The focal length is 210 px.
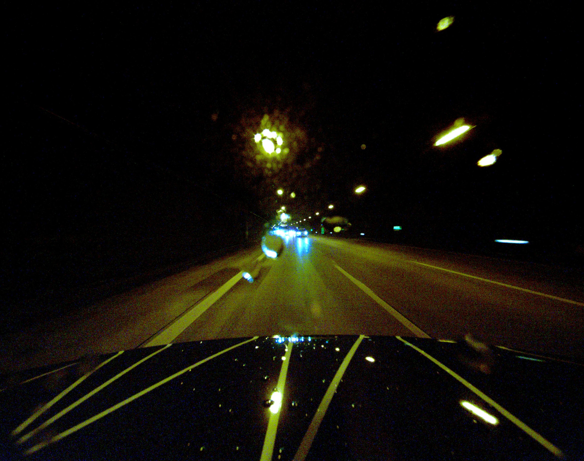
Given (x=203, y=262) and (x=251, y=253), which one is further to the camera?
(x=251, y=253)

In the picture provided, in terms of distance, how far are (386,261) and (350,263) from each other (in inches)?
70.4

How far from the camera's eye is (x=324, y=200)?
1106 inches

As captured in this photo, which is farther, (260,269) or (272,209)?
(272,209)

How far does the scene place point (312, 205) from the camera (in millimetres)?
30726

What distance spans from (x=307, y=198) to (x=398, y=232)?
11699 mm

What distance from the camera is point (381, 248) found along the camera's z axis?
1602 cm

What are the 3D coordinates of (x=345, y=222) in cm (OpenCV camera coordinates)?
(992, -199, 3889)

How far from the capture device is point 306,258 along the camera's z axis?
11917mm

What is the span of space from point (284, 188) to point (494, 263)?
14754 mm

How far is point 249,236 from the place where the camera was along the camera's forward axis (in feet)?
90.9

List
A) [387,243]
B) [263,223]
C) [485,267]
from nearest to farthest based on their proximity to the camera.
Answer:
[485,267]
[387,243]
[263,223]

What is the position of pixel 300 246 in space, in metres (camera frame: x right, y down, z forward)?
(0.71, 1.33, 20.40)

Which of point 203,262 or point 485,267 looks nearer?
point 485,267

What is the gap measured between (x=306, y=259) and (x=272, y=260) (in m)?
1.94

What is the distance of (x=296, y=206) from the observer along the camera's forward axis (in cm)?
3178

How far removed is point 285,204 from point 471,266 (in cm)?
2430

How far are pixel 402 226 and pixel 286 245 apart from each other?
11665 mm

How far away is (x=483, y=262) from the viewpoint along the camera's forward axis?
8.78 meters

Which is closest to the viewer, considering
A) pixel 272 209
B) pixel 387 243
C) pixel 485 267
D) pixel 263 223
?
pixel 485 267

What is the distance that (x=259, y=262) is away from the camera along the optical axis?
1082 centimetres

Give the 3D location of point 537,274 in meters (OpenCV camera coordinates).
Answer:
(7.81, 1.32, 6.56)

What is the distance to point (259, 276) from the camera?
753 centimetres
